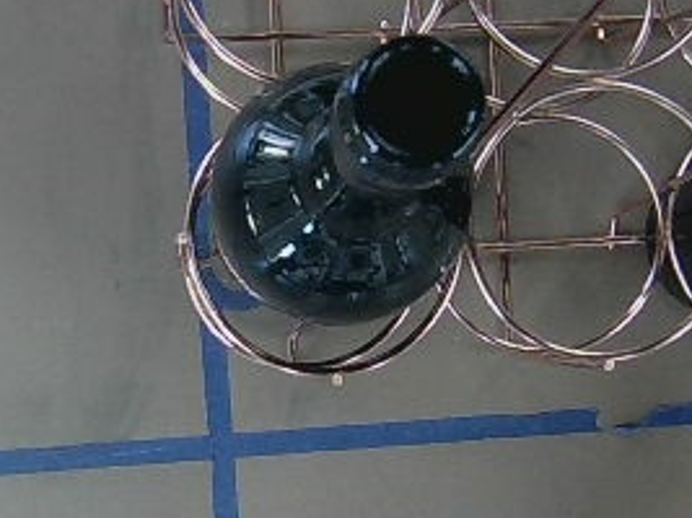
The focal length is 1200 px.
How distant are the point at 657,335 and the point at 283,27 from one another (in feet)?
0.638

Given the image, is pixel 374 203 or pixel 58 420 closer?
pixel 374 203

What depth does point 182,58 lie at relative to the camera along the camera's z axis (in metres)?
0.474

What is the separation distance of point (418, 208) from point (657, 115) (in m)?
0.223

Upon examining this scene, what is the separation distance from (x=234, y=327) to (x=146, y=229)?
2.07 inches

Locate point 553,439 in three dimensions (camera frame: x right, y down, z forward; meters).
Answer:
(0.084, 0.073, 0.491)

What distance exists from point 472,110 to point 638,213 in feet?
0.921

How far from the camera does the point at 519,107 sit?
0.495m

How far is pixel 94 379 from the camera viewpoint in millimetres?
469

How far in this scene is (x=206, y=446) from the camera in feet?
1.551

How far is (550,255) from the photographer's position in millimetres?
494

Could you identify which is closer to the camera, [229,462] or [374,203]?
[374,203]

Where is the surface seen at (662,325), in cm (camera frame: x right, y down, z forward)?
(12.7, 2.7, 49.7)

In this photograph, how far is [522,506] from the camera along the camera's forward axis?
0.488 meters

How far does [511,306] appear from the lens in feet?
1.613

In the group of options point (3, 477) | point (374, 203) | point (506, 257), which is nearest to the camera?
point (374, 203)

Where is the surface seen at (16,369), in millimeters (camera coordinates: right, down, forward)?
(-130, 43, 465)

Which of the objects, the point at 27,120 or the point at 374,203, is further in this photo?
the point at 27,120

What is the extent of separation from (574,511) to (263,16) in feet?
0.772

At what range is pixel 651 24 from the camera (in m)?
0.498

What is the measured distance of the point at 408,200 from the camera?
0.305m

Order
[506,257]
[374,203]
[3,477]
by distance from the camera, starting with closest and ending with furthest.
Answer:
[374,203] < [3,477] < [506,257]

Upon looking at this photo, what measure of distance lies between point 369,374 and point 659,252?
0.120 m
